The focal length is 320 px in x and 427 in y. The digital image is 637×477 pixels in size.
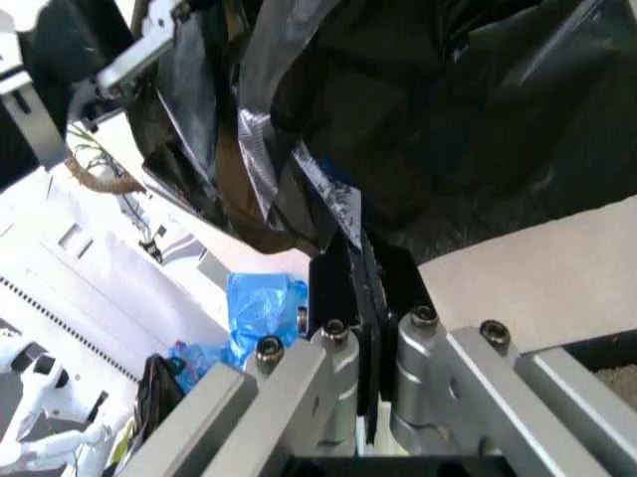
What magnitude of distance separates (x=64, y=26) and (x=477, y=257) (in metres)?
0.481

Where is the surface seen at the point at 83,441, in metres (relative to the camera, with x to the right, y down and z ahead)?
(-1.225, 0.791, 1.678)

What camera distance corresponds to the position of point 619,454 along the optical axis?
0.058 m

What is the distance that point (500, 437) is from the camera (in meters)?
0.062

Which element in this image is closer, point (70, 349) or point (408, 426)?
point (408, 426)

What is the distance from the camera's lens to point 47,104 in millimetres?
148

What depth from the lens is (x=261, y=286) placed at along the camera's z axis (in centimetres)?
67.7

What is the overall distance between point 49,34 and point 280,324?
0.542 m

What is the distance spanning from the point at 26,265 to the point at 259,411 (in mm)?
1253

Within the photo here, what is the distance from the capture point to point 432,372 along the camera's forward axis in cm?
8.6

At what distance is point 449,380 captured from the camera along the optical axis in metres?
0.079

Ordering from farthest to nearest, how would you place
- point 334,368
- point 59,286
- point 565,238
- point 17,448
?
point 17,448
point 59,286
point 565,238
point 334,368

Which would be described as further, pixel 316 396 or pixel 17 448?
pixel 17 448

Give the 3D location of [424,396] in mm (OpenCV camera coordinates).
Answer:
(31, 33, 90)

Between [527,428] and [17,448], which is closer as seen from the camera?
[527,428]

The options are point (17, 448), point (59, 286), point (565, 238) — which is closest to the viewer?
point (565, 238)

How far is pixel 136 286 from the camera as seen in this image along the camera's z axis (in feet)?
3.665

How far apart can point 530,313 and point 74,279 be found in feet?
4.032

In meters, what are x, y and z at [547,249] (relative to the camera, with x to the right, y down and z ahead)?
(0.303, 0.008, 0.417)

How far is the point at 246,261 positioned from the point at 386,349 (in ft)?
2.025

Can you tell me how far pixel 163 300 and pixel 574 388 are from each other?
124.0cm

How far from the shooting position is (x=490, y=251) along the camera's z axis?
45.1cm

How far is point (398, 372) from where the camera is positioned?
0.095 m
